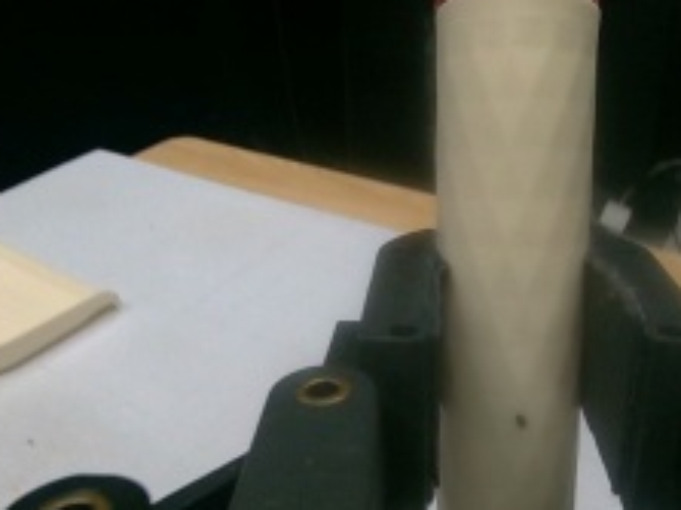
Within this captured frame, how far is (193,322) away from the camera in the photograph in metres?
0.45

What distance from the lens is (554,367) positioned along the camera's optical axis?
0.09 metres

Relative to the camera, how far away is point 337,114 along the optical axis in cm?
172.1

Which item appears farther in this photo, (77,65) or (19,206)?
(77,65)

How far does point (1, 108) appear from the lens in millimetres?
1117

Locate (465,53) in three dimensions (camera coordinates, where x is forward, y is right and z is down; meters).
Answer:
(0.088, 0.017, -0.027)

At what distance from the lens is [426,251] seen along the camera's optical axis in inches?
3.92

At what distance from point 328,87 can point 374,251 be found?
4.102ft

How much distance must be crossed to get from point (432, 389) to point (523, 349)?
0.02 m

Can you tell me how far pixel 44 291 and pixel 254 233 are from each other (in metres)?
0.15

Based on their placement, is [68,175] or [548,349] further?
[68,175]

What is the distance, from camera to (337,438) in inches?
2.65

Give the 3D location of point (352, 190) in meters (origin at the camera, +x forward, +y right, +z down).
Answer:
(0.614, 0.014, -0.058)

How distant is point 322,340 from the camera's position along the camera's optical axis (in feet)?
1.37

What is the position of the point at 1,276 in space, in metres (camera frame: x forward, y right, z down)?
(0.514, -0.236, 0.016)

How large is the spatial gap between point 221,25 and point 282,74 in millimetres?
186

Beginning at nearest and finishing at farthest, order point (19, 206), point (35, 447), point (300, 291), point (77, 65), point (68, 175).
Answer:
point (35, 447), point (300, 291), point (19, 206), point (68, 175), point (77, 65)

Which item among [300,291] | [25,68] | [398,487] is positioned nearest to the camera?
[398,487]

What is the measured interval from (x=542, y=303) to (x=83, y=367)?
0.38 meters

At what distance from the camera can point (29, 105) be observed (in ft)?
3.79

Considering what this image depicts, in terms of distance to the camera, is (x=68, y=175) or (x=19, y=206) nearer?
(x=19, y=206)

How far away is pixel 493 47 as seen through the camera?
86 millimetres

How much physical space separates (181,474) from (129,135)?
1096 millimetres
